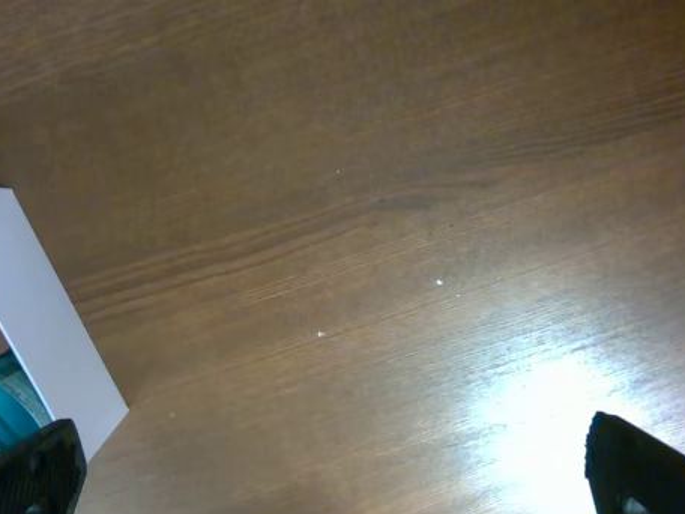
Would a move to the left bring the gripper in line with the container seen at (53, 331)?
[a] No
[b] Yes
b

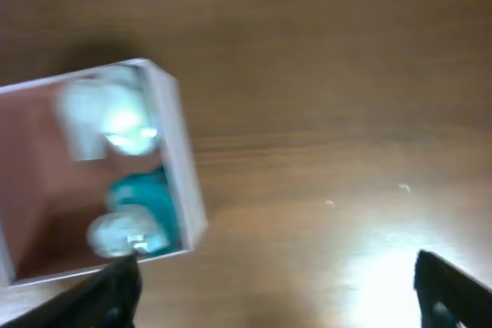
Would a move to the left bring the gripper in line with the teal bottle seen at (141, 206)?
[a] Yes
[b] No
a

